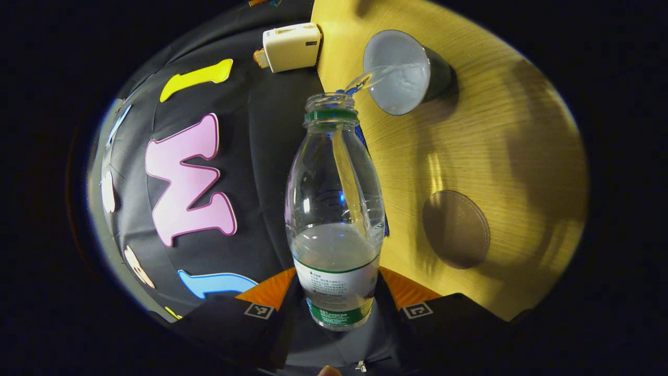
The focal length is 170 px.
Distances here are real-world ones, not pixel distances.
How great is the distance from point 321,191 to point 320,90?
0.549m

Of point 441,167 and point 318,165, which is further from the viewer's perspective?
point 441,167

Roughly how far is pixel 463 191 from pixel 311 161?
140 mm

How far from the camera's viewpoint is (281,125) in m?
0.415

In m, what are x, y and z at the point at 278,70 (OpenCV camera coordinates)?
(-0.199, -0.459, 0.399)

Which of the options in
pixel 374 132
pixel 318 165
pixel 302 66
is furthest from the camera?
pixel 302 66

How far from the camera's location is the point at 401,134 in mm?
197

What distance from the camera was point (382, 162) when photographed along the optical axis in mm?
276

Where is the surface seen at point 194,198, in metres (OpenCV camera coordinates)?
(-0.363, 0.020, 0.314)

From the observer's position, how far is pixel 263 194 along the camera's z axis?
1.268ft

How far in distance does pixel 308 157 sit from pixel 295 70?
605mm

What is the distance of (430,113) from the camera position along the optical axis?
134 millimetres

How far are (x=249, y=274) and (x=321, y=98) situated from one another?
18.45 inches

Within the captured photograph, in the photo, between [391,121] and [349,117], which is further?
[391,121]

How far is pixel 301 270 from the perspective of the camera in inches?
3.72

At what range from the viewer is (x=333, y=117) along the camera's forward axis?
0.285 feet

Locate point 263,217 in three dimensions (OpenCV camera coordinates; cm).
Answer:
(-18.2, 7.3, 38.4)

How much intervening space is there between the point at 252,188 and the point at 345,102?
0.361 meters

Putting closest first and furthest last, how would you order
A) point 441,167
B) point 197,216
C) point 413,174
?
point 441,167 → point 413,174 → point 197,216

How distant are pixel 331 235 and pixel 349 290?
0.047 m

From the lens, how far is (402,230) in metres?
0.268

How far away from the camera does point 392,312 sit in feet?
0.236

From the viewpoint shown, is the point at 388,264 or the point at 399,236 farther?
the point at 388,264
